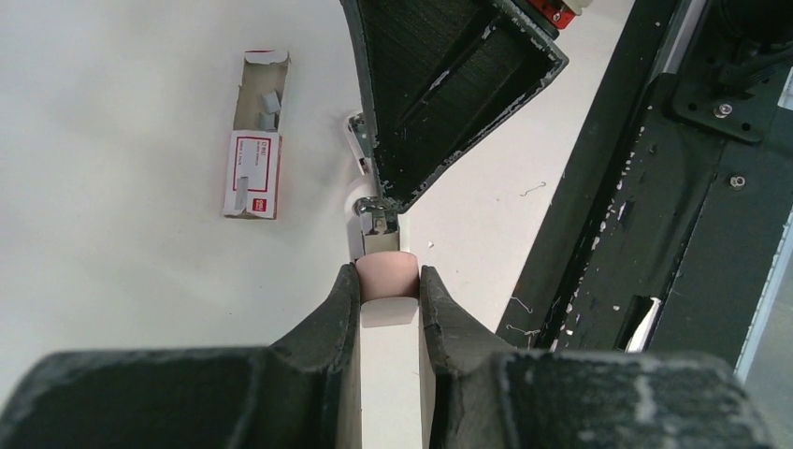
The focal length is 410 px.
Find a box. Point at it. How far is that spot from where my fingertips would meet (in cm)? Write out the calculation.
Where the fingertips would meet: pixel (394, 275), depth ~ 14.9 cm
Box: pixel (254, 142), depth ~ 30.9 cm
Forward = object depth - fingertip depth = 30.9 - 14.9 = 16.0 cm
Right of the fingertips ~ -10.9 cm
Down from the fingertips ~ -8.3 cm
Distance = sqrt(forward**2 + right**2 + down**2) = sqrt(16.0**2 + (-10.9)**2 + (-8.3)**2) = 21.1 cm
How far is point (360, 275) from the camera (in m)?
0.131
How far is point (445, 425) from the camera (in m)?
0.064
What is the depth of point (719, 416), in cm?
3.1
